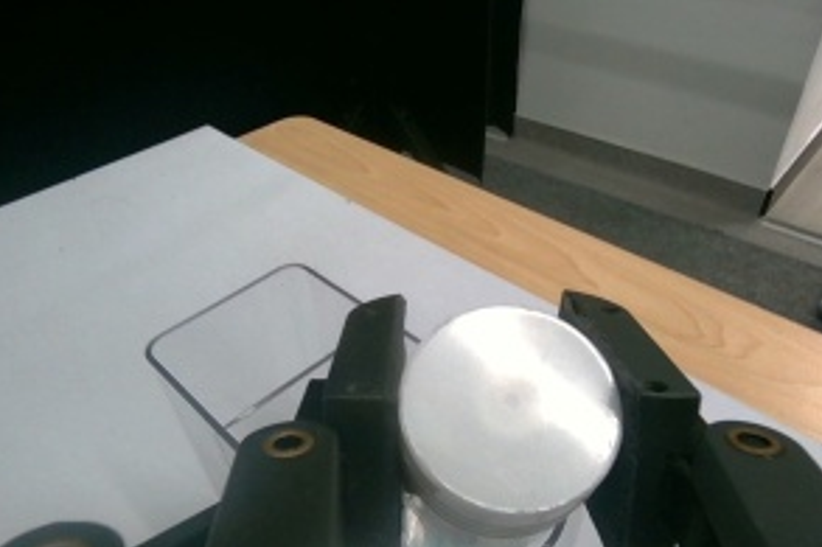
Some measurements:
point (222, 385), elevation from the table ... 0.070 meters
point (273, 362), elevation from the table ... 0.063 meters
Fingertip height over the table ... 0.149 meters
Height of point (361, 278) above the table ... 0.000 meters
